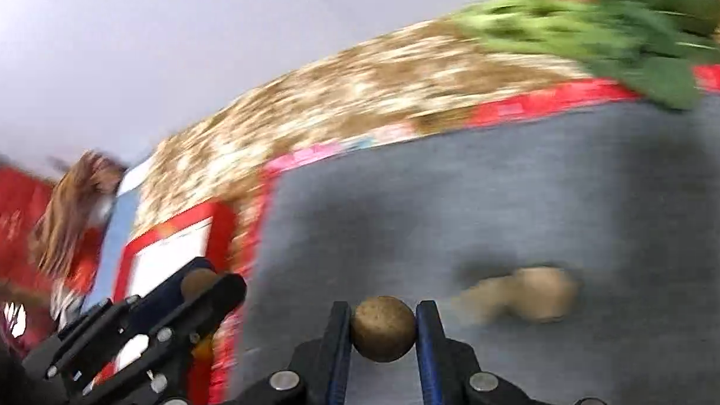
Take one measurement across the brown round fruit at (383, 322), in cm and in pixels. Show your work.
Actual size ≈ 2.1 cm
Opposite edges: (383, 296), (383, 362)
Size in pixels = 362 - 296 = 66 px
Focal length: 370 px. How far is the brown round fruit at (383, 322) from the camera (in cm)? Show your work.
Depth = focal length * actual size / size in pixels = 370 * 2.1 / 66 = 11.8 cm
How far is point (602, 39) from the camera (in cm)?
14.7
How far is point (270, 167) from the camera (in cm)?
29.5
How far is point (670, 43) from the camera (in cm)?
11.8
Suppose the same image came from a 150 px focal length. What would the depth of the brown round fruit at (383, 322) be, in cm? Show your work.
Depth = focal length * actual size / size in pixels = 150 * 2.1 / 66 = 4.8 cm
